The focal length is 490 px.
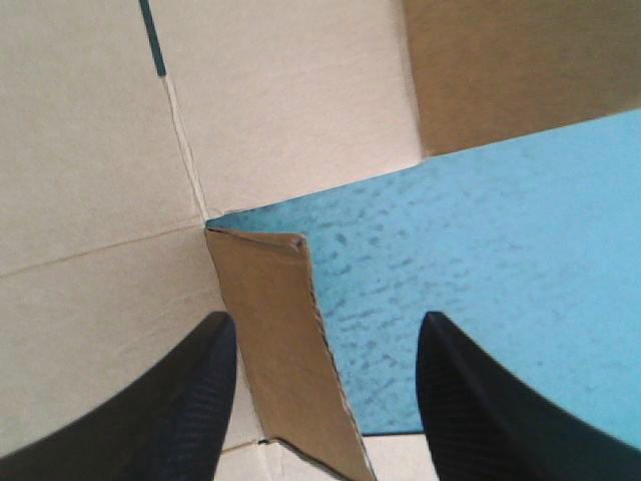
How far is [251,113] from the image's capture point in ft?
0.702

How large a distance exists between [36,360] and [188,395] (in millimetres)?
151

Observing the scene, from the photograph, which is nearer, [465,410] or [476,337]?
[465,410]

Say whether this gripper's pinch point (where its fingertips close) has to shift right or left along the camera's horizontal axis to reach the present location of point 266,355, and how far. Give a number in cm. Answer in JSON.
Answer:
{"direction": "left", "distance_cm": 2.2}

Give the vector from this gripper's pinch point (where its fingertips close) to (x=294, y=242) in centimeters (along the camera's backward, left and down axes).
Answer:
(-1.8, 0.8, -2.5)

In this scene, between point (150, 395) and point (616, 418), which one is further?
point (616, 418)

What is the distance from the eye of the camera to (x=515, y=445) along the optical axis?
6.7 centimetres

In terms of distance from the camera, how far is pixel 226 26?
21.0cm

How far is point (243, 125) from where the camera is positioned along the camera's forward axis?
0.700ft

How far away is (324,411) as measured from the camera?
0.163m

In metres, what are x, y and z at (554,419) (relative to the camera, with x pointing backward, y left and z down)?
(-0.075, -0.035, 0.030)

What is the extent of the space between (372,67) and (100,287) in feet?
0.494

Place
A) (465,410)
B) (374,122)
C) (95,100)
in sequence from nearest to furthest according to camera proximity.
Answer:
(465,410) < (95,100) < (374,122)

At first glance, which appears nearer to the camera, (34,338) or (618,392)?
(34,338)

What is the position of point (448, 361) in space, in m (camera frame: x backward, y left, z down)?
(-0.096, -0.025, 0.028)

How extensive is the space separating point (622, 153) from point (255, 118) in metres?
0.185

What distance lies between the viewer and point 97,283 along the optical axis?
0.204 m

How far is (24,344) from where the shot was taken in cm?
20.0

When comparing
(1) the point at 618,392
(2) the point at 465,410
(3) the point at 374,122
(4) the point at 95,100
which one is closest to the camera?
(2) the point at 465,410

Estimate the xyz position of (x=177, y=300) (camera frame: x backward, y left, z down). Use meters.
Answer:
(-0.212, 0.060, 0.035)

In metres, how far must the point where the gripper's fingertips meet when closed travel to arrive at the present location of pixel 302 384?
0.054

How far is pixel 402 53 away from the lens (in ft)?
0.748

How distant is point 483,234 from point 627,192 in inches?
3.25

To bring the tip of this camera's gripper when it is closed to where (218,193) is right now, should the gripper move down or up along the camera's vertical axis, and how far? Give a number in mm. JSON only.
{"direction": "up", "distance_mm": 42}

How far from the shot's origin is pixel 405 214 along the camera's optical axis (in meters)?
0.230

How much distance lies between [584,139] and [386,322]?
0.438 feet

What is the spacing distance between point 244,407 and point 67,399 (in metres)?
0.073
